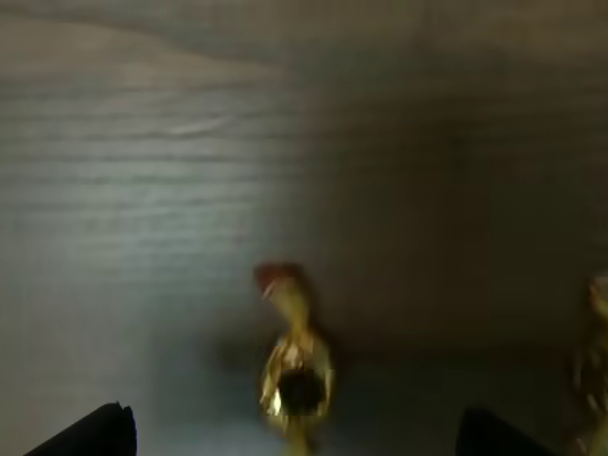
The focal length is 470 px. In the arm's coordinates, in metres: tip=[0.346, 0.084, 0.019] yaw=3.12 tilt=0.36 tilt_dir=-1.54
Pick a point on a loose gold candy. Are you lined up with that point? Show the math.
Loose gold candy: pixel (297, 378)
Where the gripper would land: (305, 371)
Offset right in the image ≈ -0.002 m
Offset up in the image ≈ -0.002 m
Image right, in the arm's axes = (cos(yaw), sin(yaw)) = (cos(3.12), sin(3.12)) = (-1.000, 0.022)
Image up, in the arm's axes = (-sin(yaw), cos(yaw)) = (-0.022, -1.000)
Move = offset right × image right + offset up × image up = -0.002 × (-1.000, 0.022) + (-0.002) × (-0.022, -1.000) = (0.002, 0.002) m
Goal = tip + move = (0.346, 0.084) + (0.002, 0.002) = (0.348, 0.086) m
Length of the move = √(0.002² + 0.002²) = 0.003 m
Lined up (within 0.02 m)? 0.003 < 0.02, so yes
